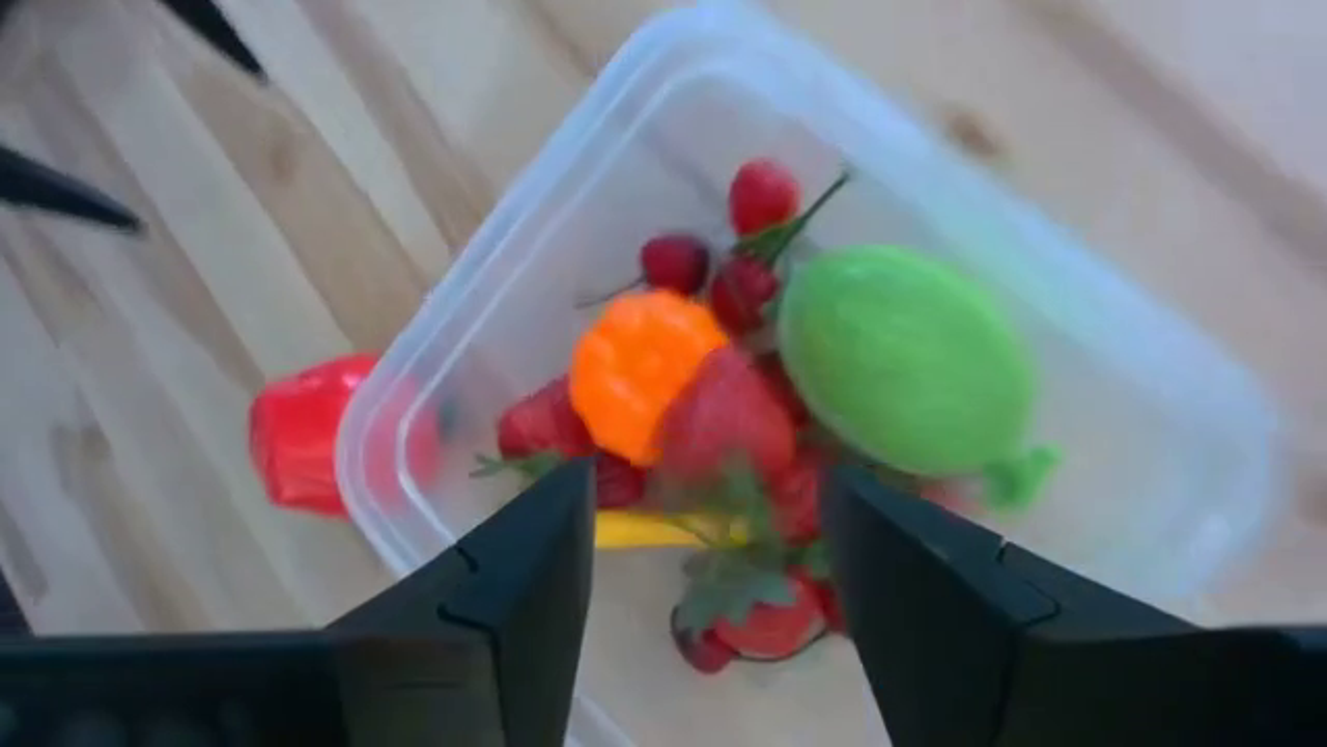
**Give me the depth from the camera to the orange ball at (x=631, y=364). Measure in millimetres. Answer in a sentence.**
The orange ball at (x=631, y=364) is at a depth of 196 mm.

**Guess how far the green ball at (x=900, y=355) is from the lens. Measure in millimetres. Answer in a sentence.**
Seen from the camera, the green ball at (x=900, y=355) lies at a depth of 165 mm.

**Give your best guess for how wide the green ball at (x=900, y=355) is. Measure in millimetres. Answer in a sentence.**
To grasp the green ball at (x=900, y=355), the gripper must open about 69 mm.

